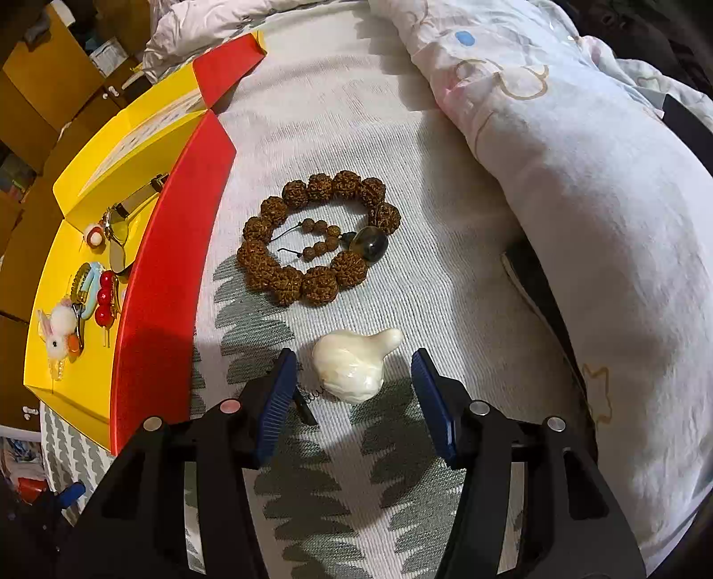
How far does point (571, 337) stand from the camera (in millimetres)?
93

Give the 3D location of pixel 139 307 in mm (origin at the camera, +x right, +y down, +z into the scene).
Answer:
(-106, 11, 107)

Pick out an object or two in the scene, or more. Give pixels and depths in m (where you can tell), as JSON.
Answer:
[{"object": "rumpled quilt", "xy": [579, 177]}, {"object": "brown seed-bead bracelet", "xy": [319, 235]}, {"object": "white garlic-shaped charm", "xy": [354, 363], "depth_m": 0.102}]

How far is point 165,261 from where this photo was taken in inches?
5.16

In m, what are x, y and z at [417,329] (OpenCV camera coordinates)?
(0.034, 0.022, 0.139)

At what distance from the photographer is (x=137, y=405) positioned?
9.2cm

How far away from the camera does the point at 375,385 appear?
10.3cm

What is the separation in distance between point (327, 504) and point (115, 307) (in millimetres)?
219

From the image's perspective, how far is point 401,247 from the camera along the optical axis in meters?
0.157

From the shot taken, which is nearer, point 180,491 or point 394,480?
point 180,491

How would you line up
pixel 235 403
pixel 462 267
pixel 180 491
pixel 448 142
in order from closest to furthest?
pixel 180 491, pixel 235 403, pixel 462 267, pixel 448 142

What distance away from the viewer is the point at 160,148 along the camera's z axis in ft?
0.645

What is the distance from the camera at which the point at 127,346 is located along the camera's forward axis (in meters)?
0.095

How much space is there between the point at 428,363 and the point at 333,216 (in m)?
0.110

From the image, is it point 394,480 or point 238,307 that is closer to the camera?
point 394,480

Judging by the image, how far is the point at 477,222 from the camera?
153 millimetres

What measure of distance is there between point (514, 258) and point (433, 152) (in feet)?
0.299
